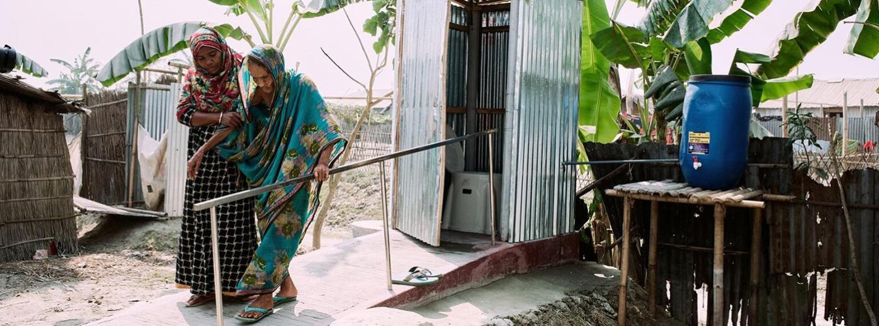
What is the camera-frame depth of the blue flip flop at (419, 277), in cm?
468.8
